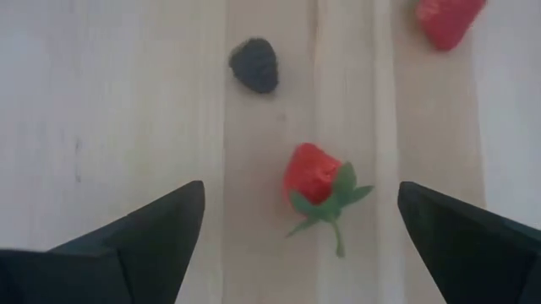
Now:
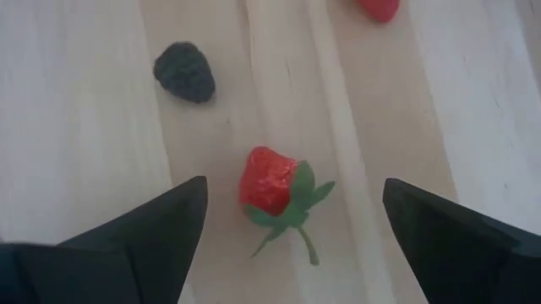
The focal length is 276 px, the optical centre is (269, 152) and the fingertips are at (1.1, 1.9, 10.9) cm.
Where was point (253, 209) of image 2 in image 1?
[296, 195]
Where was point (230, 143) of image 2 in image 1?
[282, 136]
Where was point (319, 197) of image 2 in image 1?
[355, 197]
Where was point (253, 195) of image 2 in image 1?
[299, 183]
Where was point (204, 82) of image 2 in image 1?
[271, 76]
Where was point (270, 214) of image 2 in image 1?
[310, 203]
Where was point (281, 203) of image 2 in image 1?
[323, 194]
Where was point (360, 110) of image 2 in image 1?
[405, 124]
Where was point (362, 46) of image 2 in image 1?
[419, 69]
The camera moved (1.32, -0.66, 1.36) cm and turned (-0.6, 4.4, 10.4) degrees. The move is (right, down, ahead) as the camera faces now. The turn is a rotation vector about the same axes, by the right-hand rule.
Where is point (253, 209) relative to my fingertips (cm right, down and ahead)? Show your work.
In image 1: (296, 195)
Lens distortion: small
Corrected for the turn = (296, 195) rotated by (0.6, -4.4, -10.4) degrees = (282, 188)
Parallax in x = 282 - 253 = 29 px
Pixels from centre = 282 - 269 = 13 px
Depth = (focal length · move right - pixels from centre · move ahead) / parallax = (276 · 1.32 - 13 · 1.36) / 29 = (364.32 - 17.68) / 29 = 346.64 / 29 = 12.0 cm
Right of the camera = (x - centre x) · depth / focal length = (253 - 269) · 12.0 / 276 = -0.7 cm
Down from the camera = (y - centre y) · depth / focal length = (209 - 152) · 12.0 / 276 = 2.5 cm
Offset = (right, down, depth) - fingertips = (-0.7, 2.5, 12.0) - (1.1, 1.9, 10.9) = (-1.8, 0.6, 1.1) cm
Is that point where the fingertips would close? maybe
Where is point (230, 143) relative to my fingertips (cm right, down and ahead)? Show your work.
In image 1: (282, 136)
Lens distortion: small
Corrected for the turn = (282, 136) rotated by (0.6, -4.4, -10.4) degrees = (258, 133)
Parallax in x = 258 - 230 = 28 px
Pixels from centre = 258 - 269 = -11 px
Depth = (focal length · move right - pixels from centre · move ahead) / parallax = (276 · 1.32 - (-11) · 1.36) / 28 = (364.32 - (-14.96)) / 28 = 379.28 / 28 = 13.5 cm
Right of the camera = (x - centre x) · depth / focal length = (230 - 269) · 13.5 / 276 = -1.9 cm
Down from the camera = (y - centre y) · depth / focal length = (143 - 152) · 13.5 / 276 = -0.4 cm
Offset = (right, down, depth) - fingertips = (-1.9, -0.4, 13.5) - (1.1, 1.9, 10.9) = (-3.0, -2.3, 2.6) cm
Is that point where the fingertips would close? no
